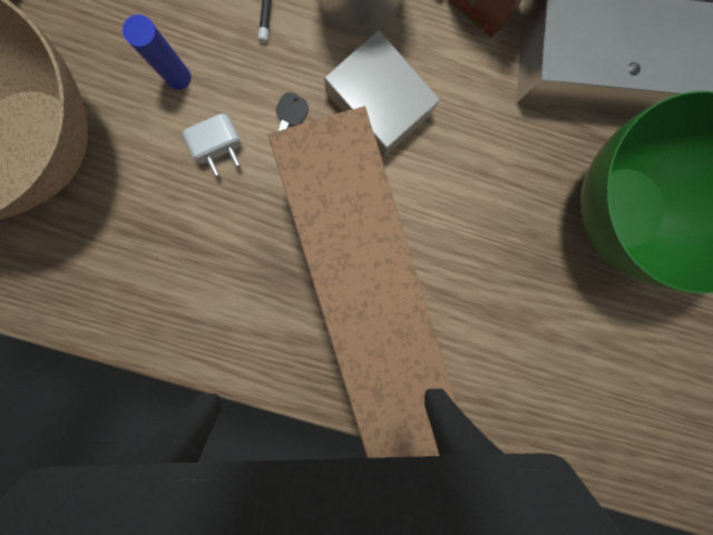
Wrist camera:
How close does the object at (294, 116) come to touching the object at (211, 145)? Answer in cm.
2.5 cm.
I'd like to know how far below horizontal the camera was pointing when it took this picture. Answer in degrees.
87°.
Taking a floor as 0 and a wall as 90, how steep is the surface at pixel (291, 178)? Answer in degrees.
0°.
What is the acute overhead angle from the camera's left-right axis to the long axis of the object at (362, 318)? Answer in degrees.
73°.
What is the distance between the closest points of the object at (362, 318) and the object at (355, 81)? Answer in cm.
1.1 cm.
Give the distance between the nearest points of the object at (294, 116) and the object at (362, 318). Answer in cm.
2.3 cm.
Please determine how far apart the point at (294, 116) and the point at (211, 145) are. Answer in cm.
7.3 cm.
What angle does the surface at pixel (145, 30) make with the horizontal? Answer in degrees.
0°.
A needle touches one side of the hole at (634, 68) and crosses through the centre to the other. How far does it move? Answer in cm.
1.1 cm.
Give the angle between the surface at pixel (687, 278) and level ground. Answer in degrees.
68°.
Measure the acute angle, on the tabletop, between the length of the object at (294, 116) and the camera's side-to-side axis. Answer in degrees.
62°.
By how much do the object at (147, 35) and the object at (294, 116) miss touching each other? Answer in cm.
7.6 cm.
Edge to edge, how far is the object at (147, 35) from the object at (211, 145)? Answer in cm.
4.1 cm.
